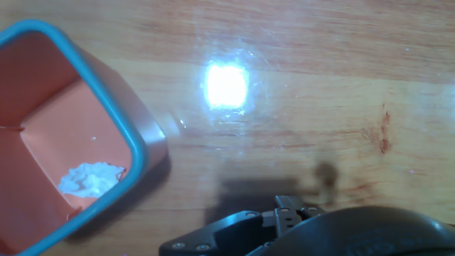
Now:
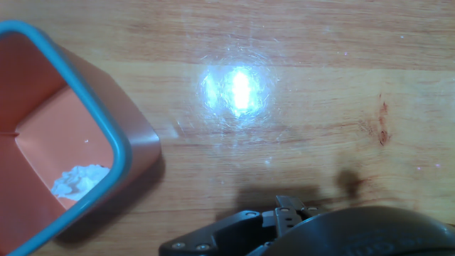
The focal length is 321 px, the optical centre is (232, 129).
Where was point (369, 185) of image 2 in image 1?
[368, 191]
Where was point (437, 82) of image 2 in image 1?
[438, 95]
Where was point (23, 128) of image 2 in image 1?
[28, 122]
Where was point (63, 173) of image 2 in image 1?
[70, 170]
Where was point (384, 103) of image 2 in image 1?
[386, 113]
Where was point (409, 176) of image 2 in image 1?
[407, 184]
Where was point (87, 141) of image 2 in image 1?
[94, 138]
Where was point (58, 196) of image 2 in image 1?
[63, 192]
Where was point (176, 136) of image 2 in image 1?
[183, 136]
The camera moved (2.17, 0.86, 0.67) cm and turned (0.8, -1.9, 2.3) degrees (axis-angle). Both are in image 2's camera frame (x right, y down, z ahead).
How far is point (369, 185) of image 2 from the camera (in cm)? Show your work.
Match in image 1: (368, 191)
Lens distortion: small
Corrected for the turn = (368, 191) rotated by (-0.8, 1.9, -2.3) degrees = (384, 191)
Disparity in x = 384 − 369 = 15 px
Pixels from centre = 384 − 232 = 152 px
Depth = (focal length × move right − pixels from centre × move ahead) ÷ disparity = (321 × 2.17 − 152 × 0.67) ÷ 15 = (696.57 − 101.84) ÷ 15 = 594.73 ÷ 15 = 39.6 cm
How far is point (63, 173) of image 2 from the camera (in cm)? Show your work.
Match in image 1: (70, 170)
Lens distortion: small
Corrected for the turn = (70, 170) rotated by (-0.8, 1.9, -2.3) degrees = (85, 180)
Disparity in x = 85 − 63 = 22 px
Pixels from centre = 85 − 232 = -147 px
Depth = (focal length × move right − pixels from centre × move ahead) ÷ disparity = (321 × 2.17 − (-147) × 0.67) ÷ 22 = (696.57 − (-98.49)) ÷ 22 = 795.06 ÷ 22 = 36.1 cm
